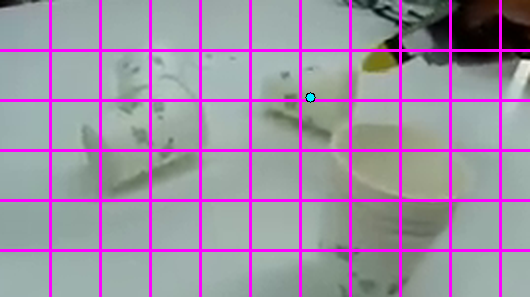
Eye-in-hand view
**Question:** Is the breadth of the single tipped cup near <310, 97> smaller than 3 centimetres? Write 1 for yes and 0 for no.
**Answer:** 0

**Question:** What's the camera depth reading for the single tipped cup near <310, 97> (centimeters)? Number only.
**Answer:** 42

